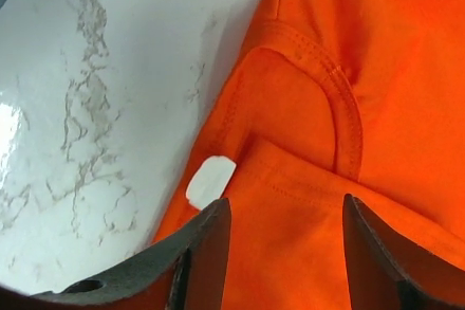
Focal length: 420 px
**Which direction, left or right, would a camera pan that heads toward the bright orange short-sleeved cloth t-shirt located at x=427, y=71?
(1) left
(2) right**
2

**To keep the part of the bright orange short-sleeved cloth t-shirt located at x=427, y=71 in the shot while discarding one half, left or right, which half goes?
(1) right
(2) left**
2

